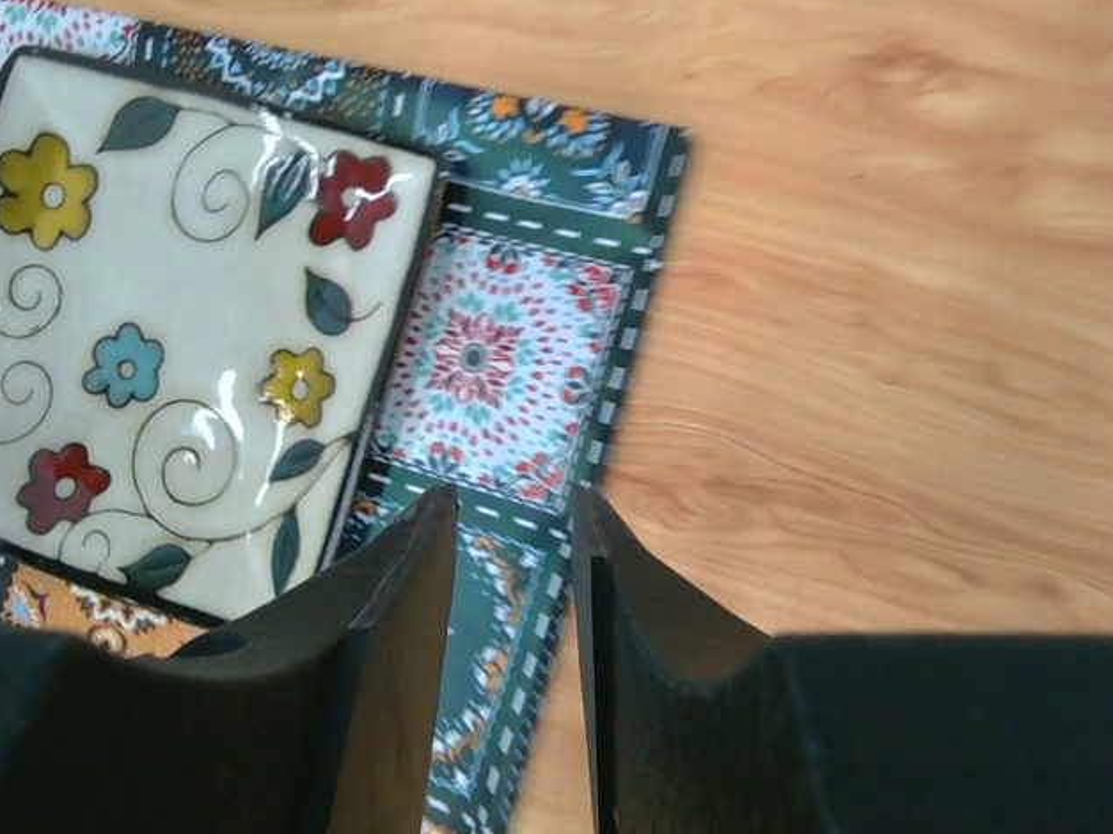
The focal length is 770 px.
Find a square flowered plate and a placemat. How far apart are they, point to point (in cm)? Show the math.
Square flowered plate: pixel (128, 417), depth ~ 32.4 cm
Placemat: pixel (496, 424), depth ~ 31.2 cm
Difference in the image plane ~ 15.7 cm
Depth difference = 32.4 - 31.2 = 1.2 cm
Straight-line distance = sqrt(difference in the image plane**2 + depth difference**2) = sqrt(15.7**2 + 1.2**2) = 15.7 cm
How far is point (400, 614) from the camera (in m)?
0.094
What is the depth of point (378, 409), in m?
0.318
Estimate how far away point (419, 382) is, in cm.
31.7
